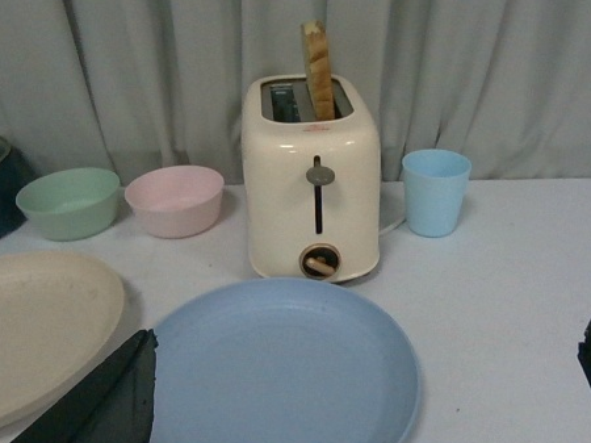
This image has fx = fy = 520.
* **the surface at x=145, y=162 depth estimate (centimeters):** 71
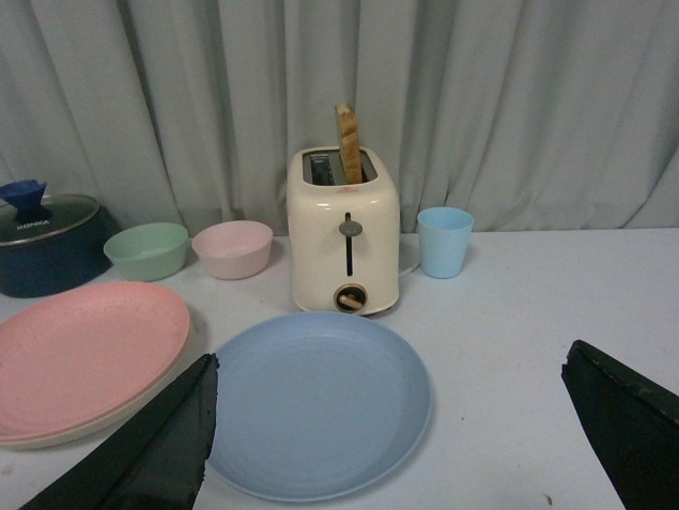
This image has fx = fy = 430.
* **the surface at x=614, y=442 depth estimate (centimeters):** 8
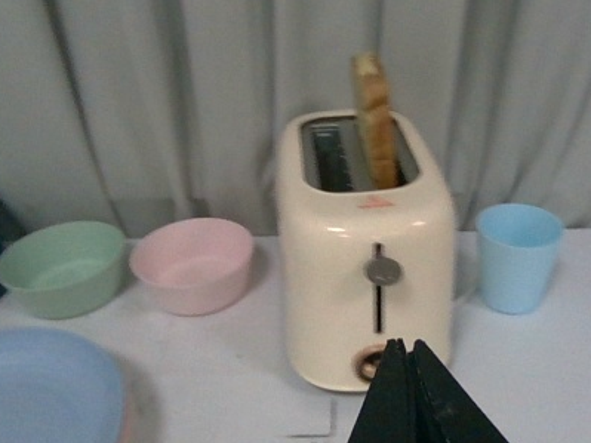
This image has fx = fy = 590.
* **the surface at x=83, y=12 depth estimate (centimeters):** 54
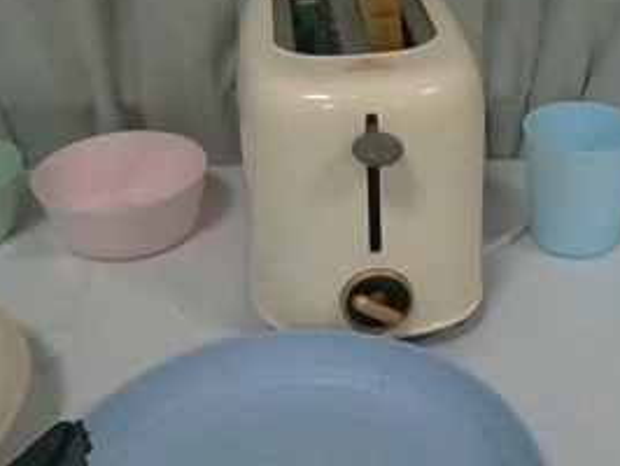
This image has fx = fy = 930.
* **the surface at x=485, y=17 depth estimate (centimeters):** 65
